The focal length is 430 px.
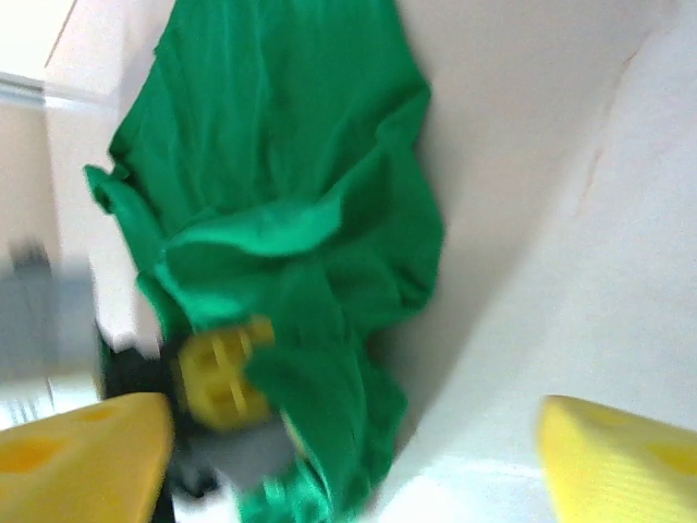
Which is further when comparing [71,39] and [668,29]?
[71,39]

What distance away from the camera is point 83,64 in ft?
2.002

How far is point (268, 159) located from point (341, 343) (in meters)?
0.170

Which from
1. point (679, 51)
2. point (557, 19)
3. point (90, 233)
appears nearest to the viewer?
point (679, 51)

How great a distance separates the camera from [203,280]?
0.262 meters

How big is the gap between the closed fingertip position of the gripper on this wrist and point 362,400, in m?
0.094

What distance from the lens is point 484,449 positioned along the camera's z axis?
0.216 metres

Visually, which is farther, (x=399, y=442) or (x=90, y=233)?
(x=90, y=233)

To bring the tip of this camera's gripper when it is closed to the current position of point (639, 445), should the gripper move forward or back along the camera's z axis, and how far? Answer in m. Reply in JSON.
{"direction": "back", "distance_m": 0.024}

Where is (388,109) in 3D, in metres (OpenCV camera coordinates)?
(0.023, -0.085, 0.239)

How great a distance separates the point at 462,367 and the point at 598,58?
0.502 ft

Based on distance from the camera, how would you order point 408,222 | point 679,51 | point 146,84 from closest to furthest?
1. point 679,51
2. point 408,222
3. point 146,84

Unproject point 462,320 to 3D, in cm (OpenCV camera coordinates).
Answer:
(6.0, 3.1, 22.1)

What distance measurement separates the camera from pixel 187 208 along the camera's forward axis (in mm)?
386

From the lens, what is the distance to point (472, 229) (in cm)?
21.5

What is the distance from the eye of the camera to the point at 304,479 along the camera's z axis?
0.187 metres

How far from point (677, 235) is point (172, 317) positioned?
29.0cm

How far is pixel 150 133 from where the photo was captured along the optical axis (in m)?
0.441

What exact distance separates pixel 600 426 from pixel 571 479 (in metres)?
0.012

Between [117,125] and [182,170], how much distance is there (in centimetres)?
21.3

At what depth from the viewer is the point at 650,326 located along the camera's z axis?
0.166m

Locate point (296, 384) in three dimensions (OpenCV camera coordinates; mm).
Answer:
(-19, 48, 168)

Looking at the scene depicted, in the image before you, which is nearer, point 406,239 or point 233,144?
point 406,239

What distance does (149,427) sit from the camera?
0.086 meters

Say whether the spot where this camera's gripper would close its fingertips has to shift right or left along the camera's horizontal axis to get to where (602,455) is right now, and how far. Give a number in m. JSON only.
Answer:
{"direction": "right", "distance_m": 0.041}

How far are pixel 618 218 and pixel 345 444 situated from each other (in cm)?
14.4

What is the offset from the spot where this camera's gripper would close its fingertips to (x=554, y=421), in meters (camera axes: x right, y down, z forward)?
(0.040, -0.002, -0.009)
